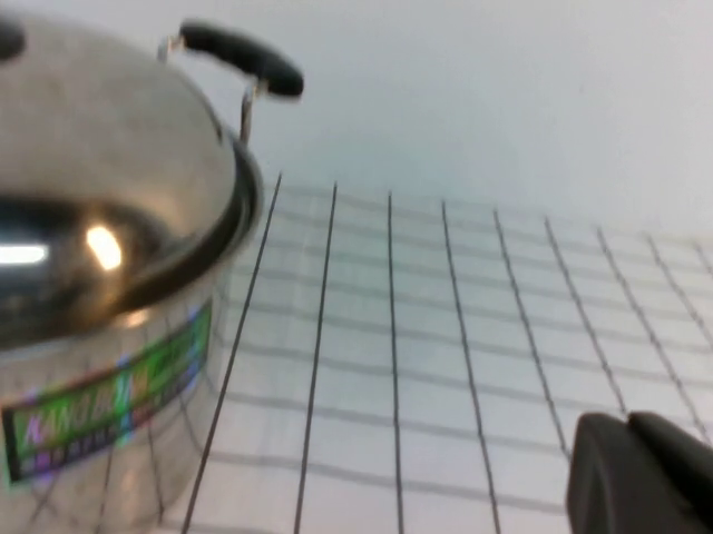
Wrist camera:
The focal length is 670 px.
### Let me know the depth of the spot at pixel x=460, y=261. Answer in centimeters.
58.0 centimeters

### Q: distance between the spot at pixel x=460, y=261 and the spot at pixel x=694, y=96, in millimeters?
242 millimeters

